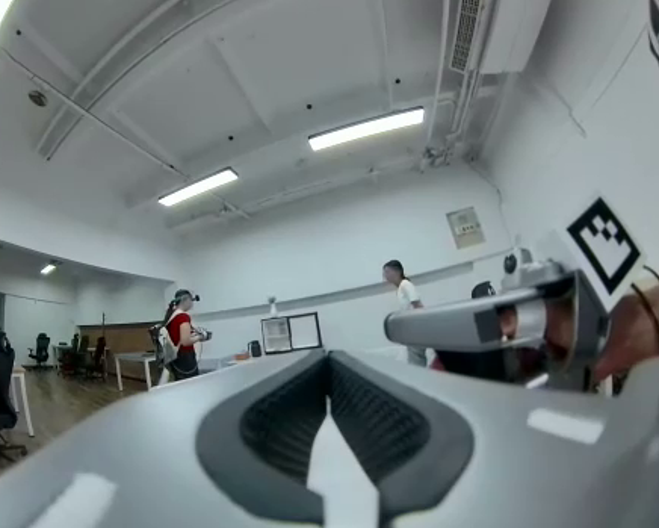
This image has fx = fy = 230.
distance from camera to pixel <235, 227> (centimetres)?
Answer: Somewhere near 366.6 cm.
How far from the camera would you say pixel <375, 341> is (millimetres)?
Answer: It's about 2996 mm away.
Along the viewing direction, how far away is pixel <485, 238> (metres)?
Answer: Maybe 2.768 m.
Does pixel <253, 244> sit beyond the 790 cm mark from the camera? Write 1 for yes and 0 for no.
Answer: 0
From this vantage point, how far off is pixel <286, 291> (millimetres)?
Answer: It's roughly 3314 mm from the lens.
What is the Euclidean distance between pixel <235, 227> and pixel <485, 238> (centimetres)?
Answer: Looks like 386.6 cm.
